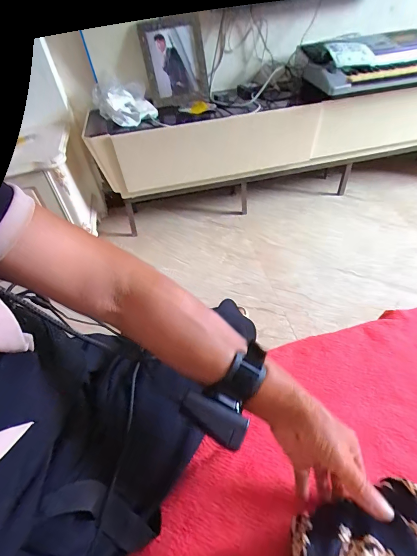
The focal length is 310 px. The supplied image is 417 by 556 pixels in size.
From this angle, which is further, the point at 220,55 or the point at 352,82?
the point at 220,55

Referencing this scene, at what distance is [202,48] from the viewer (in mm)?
1195

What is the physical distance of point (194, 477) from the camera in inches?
16.78

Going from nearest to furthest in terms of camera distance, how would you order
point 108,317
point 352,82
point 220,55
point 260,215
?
point 108,317
point 352,82
point 220,55
point 260,215

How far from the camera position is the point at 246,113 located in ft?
4.04

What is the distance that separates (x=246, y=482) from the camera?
0.41m

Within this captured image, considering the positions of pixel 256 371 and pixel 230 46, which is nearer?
pixel 256 371

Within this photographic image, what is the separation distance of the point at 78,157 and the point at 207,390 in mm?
1495

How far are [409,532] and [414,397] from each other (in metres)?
0.22

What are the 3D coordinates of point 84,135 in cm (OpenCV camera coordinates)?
(-45.6, -52.5, 114.8)

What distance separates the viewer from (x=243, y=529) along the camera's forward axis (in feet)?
1.25

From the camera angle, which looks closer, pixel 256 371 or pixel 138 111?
pixel 256 371

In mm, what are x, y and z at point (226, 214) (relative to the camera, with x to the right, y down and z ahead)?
(95, -330, 1626)

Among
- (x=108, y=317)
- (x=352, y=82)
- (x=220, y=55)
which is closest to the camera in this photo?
(x=108, y=317)

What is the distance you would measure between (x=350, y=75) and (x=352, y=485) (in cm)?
128.5

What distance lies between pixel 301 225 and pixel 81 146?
1.13 metres

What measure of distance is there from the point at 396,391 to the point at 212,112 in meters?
1.20

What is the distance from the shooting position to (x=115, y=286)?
0.957 ft

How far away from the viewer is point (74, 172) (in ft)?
5.01

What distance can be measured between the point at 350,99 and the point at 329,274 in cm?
70.0

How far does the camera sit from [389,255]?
140.7cm

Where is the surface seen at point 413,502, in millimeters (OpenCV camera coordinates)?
(208, 227, 315)

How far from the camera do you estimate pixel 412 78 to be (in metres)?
1.20
